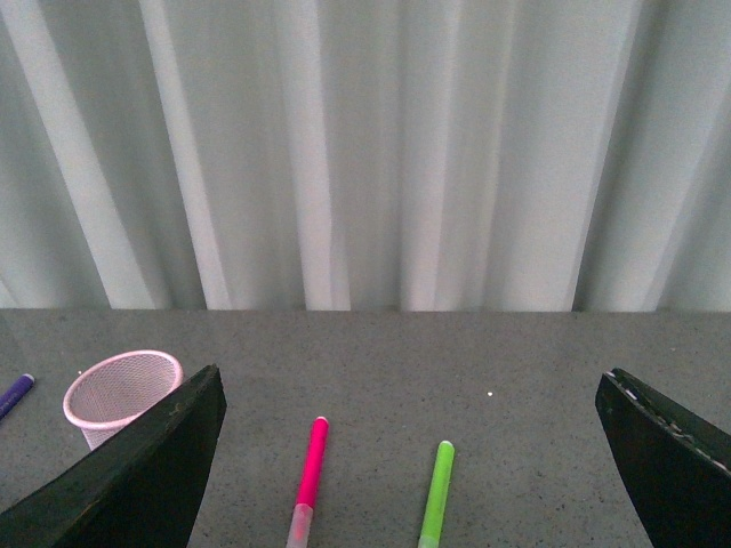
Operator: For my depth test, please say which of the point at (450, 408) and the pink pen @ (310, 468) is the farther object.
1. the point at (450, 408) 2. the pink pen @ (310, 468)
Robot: 1
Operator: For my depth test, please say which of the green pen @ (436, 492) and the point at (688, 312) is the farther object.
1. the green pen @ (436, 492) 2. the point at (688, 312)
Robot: 2
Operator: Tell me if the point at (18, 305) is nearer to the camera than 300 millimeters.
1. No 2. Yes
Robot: 1
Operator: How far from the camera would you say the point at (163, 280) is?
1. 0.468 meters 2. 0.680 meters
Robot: 2
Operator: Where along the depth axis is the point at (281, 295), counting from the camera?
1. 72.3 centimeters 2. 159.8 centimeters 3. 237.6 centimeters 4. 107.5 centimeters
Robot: 1
